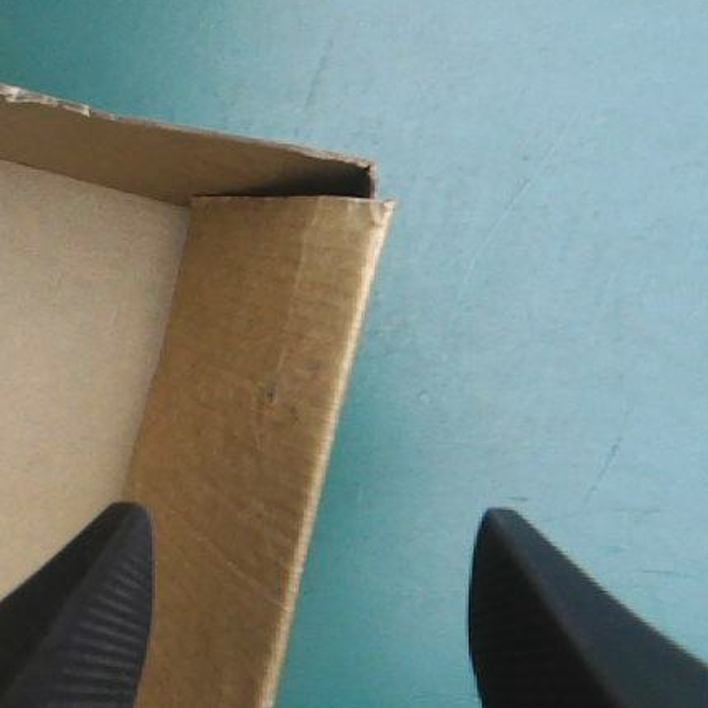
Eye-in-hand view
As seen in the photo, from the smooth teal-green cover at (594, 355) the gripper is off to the left.
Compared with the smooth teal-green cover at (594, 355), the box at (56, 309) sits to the left in the photo.
